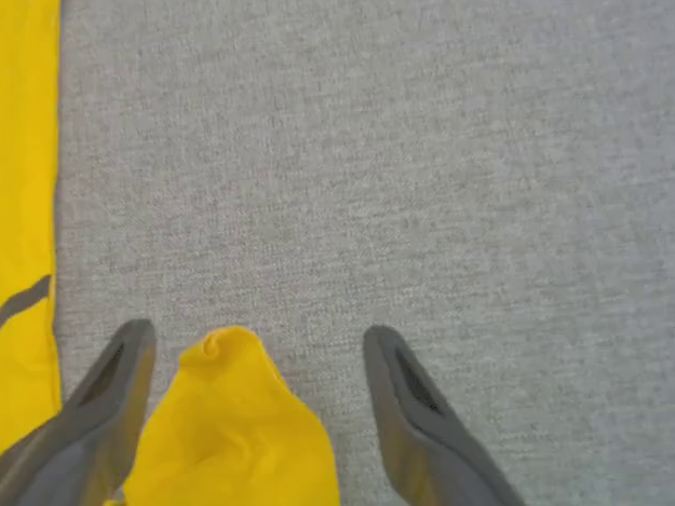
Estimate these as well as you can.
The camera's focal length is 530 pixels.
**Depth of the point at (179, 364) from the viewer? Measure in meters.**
Approximately 0.123m.

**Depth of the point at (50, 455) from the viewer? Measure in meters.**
Approximately 0.064m.

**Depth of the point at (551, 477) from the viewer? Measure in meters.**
Approximately 0.125m.

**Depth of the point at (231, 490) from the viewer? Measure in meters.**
Approximately 0.113m.

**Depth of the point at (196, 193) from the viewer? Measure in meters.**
Approximately 0.145m.

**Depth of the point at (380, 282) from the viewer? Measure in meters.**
Approximately 0.137m.

